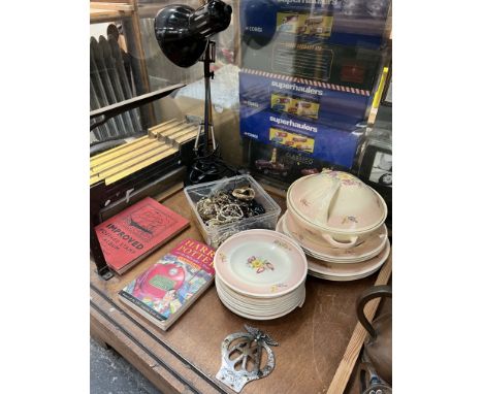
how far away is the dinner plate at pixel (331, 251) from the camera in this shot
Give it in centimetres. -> approx. 81.6 centimetres
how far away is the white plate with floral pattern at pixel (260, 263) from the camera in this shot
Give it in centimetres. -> approx. 79.4 centimetres
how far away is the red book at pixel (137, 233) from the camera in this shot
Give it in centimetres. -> approx. 93.1 centimetres
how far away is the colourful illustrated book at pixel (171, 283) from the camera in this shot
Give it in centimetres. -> approx. 80.7 centimetres
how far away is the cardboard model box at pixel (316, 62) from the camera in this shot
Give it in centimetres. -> approx. 92.5 centimetres
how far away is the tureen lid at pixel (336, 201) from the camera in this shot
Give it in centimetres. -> approx. 79.8 centimetres
